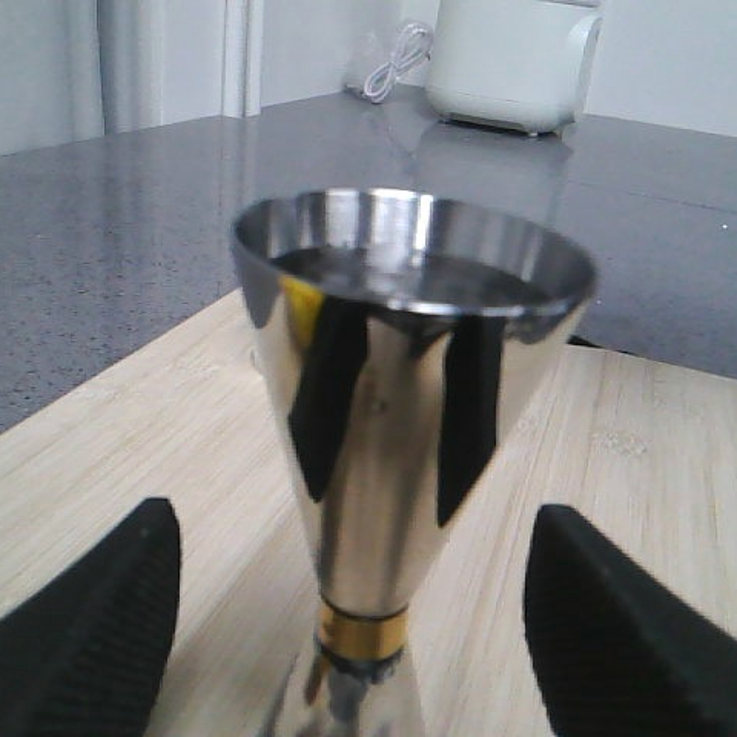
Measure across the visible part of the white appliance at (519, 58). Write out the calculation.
Physical span ≈ 20.1 cm
Opposite edges: (434, 44), (589, 70)
Span in the image = √((589 - 434)² + (70 - 44)²) = 157 px
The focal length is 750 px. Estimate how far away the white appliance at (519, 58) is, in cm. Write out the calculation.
Distance from the camera = focal length × physical span / span in the image = 750 × 20.1 / 157 = 96.0 cm
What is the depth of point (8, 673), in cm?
6.9
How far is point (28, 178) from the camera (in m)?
0.574
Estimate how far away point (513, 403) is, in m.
0.088
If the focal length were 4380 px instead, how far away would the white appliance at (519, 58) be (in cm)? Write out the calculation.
Distance from the camera = focal length × physical span / span in the image = 4380 × 20.1 / 157 = 560.8 cm
